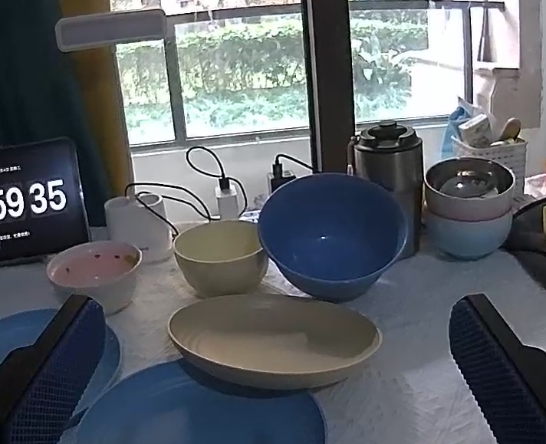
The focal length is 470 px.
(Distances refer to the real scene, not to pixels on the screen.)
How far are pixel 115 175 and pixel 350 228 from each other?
38.0cm

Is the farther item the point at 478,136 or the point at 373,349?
the point at 478,136

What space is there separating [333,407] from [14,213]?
532 mm

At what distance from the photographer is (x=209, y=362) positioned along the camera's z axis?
34.1cm

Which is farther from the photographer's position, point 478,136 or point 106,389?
point 478,136

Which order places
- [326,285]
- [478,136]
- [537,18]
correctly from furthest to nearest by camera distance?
[537,18]
[478,136]
[326,285]

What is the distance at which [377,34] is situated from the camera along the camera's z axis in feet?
6.973

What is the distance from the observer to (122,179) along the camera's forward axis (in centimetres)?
72.2

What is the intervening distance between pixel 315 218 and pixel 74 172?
1.231ft

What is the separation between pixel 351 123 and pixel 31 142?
21.28 inches

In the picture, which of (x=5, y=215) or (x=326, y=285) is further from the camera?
(x=5, y=215)

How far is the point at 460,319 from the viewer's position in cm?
10.8

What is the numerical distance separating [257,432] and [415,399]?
0.134 metres

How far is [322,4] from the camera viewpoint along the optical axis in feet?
2.356

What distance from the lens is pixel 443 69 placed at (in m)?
2.203

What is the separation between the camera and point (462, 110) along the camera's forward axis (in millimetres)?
683

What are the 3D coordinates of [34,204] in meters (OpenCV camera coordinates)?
(-0.359, -0.019, 0.648)

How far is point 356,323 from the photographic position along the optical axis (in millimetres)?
463

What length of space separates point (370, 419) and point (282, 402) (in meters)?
0.073

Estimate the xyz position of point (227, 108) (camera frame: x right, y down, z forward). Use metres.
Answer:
(-0.220, -0.540, 2.206)

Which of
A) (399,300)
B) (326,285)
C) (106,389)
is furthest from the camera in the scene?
(399,300)

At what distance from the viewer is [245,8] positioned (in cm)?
201.1

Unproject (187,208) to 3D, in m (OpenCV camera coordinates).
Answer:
(-0.140, -0.022, 0.768)
